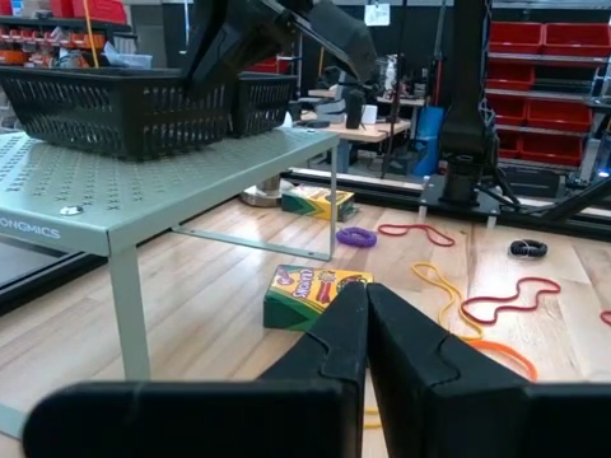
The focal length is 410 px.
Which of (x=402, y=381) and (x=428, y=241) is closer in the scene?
(x=402, y=381)

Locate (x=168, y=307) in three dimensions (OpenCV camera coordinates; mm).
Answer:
(-129, 74, 398)

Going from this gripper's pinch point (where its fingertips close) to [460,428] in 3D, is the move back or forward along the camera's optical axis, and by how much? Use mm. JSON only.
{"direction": "back", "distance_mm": 62}

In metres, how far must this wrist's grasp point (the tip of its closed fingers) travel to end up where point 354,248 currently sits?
0.433

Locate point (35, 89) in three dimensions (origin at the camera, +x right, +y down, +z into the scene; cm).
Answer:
(-19.6, -10.1, 30.9)

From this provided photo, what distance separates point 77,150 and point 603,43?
4449 millimetres

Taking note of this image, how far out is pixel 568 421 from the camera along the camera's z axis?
0.111 ft

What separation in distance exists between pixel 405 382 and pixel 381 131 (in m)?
2.015

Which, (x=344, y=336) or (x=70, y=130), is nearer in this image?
(x=344, y=336)

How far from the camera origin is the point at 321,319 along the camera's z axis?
0.082 m

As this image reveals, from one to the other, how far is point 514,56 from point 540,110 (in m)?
0.564

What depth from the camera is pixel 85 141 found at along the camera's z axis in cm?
30.5

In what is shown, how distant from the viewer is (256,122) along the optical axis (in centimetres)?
40.2

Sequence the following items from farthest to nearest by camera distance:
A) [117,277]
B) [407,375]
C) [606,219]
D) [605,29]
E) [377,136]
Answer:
[605,29] → [377,136] → [606,219] → [117,277] → [407,375]

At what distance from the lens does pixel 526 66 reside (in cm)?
375.5

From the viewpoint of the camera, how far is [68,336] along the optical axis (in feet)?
1.160

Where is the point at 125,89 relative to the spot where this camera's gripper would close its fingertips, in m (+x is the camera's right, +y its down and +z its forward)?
(-0.129, -0.107, 0.155)

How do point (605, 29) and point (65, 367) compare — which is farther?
point (605, 29)

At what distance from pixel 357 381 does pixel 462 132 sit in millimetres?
609

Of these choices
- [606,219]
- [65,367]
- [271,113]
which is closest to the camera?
[65,367]

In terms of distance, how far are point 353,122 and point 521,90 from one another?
8.617ft

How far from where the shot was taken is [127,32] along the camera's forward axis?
9.341 feet

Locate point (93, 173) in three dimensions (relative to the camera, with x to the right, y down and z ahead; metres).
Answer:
(-0.126, -0.033, 0.253)

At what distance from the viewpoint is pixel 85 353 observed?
0.334 m

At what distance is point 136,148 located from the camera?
0.285 metres

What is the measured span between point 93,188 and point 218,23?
5.60 inches

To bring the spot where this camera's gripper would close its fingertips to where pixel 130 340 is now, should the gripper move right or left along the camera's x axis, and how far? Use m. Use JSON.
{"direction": "left", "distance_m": 0.099}
